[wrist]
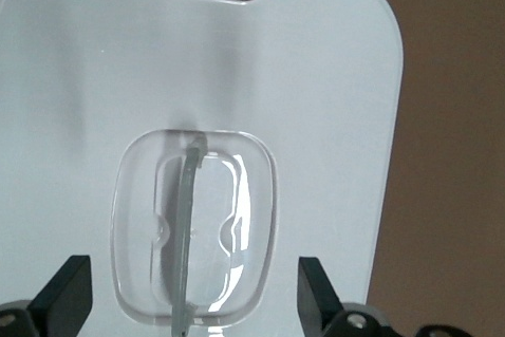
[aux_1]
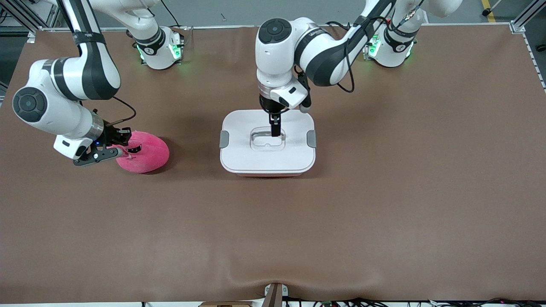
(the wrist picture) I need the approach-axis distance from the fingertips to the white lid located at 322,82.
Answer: Approx. 3.1 inches
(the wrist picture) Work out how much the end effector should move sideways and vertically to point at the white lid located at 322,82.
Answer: 2.7 inches to the right, 3.2 inches up
